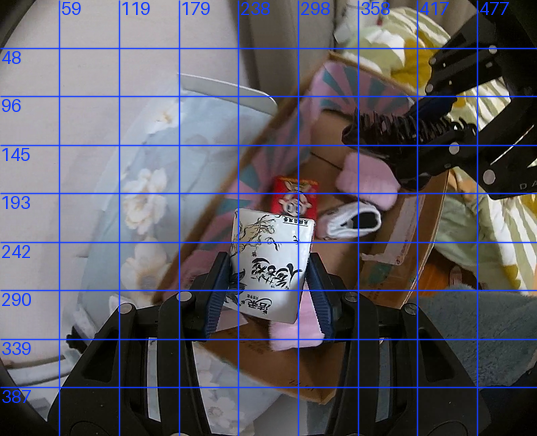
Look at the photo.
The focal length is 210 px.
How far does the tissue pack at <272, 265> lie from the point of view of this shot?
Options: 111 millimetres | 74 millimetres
111 millimetres
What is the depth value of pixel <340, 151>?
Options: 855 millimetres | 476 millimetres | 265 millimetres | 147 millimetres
265 millimetres
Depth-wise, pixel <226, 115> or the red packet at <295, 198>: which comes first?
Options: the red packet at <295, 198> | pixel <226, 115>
the red packet at <295, 198>
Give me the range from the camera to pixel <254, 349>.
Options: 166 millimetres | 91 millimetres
166 millimetres
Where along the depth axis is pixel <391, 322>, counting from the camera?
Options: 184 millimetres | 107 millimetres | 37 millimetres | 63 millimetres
63 millimetres
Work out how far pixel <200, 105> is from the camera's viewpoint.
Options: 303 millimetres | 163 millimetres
303 millimetres
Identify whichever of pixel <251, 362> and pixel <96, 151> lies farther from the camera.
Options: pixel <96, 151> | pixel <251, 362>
pixel <96, 151>
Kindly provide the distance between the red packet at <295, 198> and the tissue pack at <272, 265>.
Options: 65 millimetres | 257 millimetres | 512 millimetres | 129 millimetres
129 millimetres
